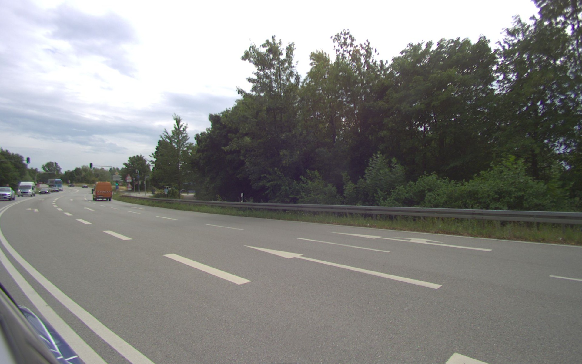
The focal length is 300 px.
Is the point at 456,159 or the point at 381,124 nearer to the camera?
the point at 456,159

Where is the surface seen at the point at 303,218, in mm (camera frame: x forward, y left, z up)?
(14925, -835, -1812)

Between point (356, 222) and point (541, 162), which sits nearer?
point (356, 222)

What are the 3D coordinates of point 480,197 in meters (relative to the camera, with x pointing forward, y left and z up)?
(10.93, -7.01, -0.57)

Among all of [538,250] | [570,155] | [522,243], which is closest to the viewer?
[538,250]

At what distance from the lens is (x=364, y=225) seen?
39.6 ft

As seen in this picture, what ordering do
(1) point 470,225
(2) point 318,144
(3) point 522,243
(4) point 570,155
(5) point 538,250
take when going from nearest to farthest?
(5) point 538,250 → (3) point 522,243 → (1) point 470,225 → (4) point 570,155 → (2) point 318,144

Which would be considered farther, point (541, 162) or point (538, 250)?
point (541, 162)

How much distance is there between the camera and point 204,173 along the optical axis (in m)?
35.4

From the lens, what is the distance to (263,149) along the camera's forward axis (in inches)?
745

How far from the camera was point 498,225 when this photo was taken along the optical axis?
876cm

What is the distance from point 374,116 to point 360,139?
184cm

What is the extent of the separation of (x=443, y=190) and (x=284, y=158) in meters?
9.23

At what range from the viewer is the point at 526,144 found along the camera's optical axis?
44.0ft

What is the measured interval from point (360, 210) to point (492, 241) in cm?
517

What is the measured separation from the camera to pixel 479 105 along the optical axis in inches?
653

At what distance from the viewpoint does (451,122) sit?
51.5ft

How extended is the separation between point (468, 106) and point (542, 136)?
3593 millimetres

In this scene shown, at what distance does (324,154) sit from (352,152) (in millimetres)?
4140

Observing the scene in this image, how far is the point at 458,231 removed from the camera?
9.79 m

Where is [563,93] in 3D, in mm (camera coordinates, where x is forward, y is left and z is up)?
(15499, -14181, 4341)

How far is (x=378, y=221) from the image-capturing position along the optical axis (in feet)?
41.0

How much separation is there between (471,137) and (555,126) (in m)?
3.60
